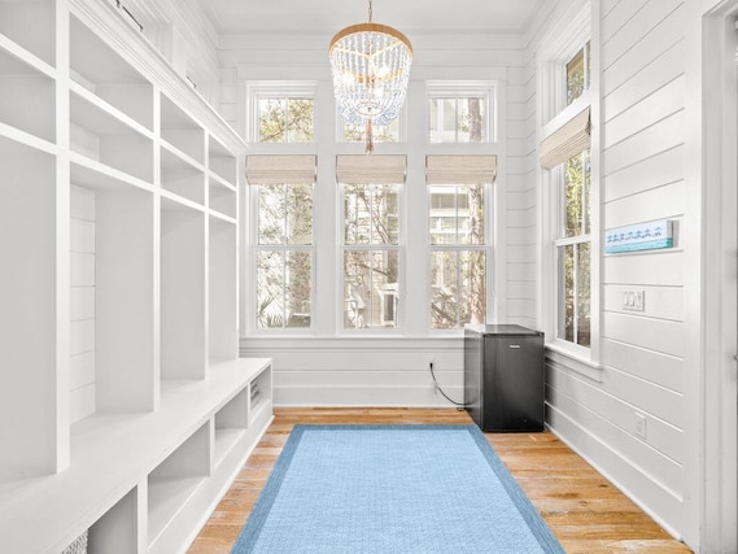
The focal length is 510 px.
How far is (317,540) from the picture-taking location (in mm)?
2222

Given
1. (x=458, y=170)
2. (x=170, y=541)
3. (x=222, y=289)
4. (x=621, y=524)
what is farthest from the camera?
(x=458, y=170)

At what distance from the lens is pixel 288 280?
14.8 ft

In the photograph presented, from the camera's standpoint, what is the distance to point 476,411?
12.9 ft

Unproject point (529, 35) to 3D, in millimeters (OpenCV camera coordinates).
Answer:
(1345, -2017, 4261)

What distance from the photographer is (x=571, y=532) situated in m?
2.31

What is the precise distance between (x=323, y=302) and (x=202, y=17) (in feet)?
8.08

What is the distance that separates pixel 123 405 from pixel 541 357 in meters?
2.77

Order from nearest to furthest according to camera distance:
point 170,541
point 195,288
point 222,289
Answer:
point 170,541
point 195,288
point 222,289

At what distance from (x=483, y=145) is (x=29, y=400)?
381cm

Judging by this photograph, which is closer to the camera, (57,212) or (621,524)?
(57,212)

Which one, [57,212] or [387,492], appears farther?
[387,492]

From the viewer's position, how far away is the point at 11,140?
1499 mm

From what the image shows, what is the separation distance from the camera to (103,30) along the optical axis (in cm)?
192

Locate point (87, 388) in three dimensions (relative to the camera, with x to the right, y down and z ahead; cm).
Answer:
(-130, 51, 236)

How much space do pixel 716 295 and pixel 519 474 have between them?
1.49 m

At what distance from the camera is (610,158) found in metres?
2.94

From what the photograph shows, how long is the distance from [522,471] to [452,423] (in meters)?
0.97

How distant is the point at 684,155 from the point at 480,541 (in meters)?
1.91

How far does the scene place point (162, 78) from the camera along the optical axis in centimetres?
243

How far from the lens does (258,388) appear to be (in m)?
4.00

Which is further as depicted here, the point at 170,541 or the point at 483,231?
the point at 483,231

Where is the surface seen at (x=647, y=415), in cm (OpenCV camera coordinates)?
(139, 69, 254)
